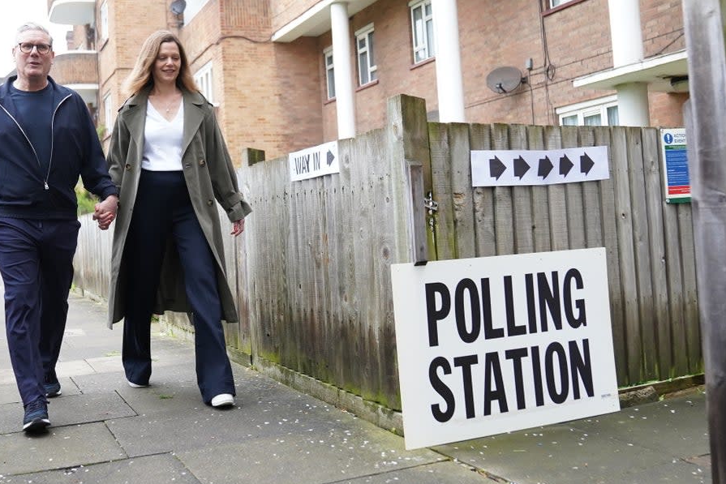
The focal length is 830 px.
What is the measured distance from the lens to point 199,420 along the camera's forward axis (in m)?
4.49

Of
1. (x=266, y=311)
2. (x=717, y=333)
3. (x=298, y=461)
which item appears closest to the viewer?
(x=717, y=333)

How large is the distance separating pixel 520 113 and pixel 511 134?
9.86m

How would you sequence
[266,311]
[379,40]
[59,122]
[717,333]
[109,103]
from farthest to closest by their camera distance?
[109,103], [379,40], [266,311], [59,122], [717,333]

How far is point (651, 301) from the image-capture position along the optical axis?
4896 mm

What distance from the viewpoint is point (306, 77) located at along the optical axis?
68.1 ft

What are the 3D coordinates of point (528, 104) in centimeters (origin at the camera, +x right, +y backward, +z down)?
(271, -1375, -227)

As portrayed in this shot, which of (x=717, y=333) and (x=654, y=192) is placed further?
(x=654, y=192)

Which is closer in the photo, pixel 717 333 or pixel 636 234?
pixel 717 333

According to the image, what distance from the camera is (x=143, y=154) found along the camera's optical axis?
489cm

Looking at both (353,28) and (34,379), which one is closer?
(34,379)

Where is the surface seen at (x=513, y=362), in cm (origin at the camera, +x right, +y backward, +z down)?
(67, -375, 54)

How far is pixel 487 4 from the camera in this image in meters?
14.6

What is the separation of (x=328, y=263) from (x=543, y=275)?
1409 mm

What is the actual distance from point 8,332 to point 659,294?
3.68 metres

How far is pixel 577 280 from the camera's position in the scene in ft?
13.1

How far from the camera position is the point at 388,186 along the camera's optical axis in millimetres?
4103

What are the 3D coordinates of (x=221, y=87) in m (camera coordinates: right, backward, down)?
(-3.43, -20.01, -3.75)

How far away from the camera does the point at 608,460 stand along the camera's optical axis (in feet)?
11.9

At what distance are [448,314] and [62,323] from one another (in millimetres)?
2562

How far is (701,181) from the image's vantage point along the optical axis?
8.14 feet

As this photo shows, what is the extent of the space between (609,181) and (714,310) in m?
2.38

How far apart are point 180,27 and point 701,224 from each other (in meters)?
24.6
